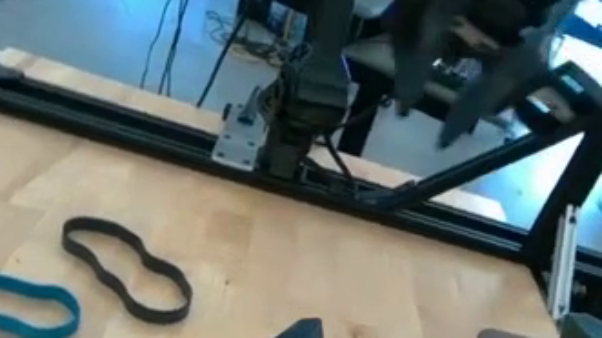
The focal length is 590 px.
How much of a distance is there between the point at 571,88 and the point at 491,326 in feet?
1.150

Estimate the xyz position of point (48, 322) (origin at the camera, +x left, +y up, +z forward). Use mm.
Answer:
(189, -118, 465)

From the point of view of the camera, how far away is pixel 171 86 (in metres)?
3.011

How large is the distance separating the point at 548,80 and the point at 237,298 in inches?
13.30

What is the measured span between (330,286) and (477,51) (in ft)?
1.074

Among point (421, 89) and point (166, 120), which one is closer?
point (421, 89)

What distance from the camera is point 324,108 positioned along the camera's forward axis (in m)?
0.693

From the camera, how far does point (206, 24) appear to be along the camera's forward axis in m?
3.939

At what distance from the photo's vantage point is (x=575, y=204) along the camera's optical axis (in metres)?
0.724

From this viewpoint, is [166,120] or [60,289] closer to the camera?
[60,289]

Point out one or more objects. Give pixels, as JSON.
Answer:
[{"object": "wavy black band", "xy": [130, 268]}]

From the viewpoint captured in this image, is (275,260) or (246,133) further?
(246,133)

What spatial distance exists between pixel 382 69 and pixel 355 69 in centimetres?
5.6

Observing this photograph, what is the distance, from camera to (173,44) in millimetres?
3509

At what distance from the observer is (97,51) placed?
322.2 centimetres

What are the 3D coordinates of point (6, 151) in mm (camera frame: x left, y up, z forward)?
(298, 15, 655)

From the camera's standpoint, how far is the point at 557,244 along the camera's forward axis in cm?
72.0

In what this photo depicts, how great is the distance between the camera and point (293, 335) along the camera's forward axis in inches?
3.83
